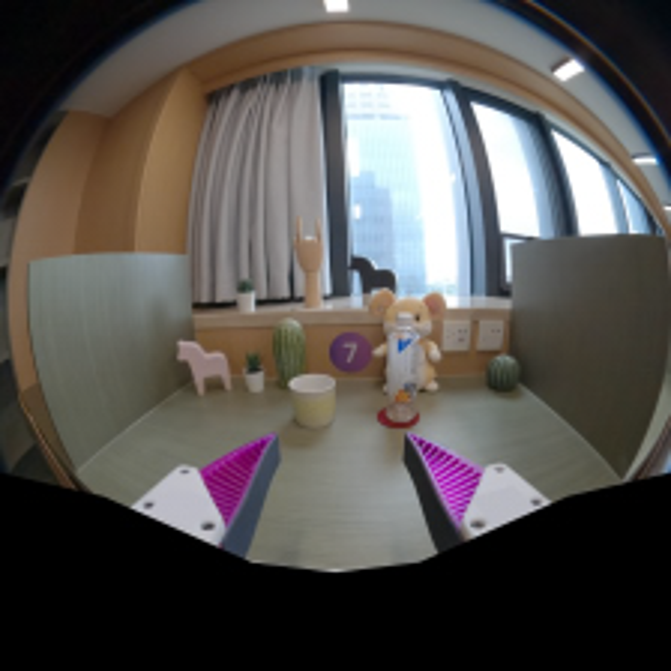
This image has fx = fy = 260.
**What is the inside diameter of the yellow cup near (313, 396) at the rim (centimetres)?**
8.3

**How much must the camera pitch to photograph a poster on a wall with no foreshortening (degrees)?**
13

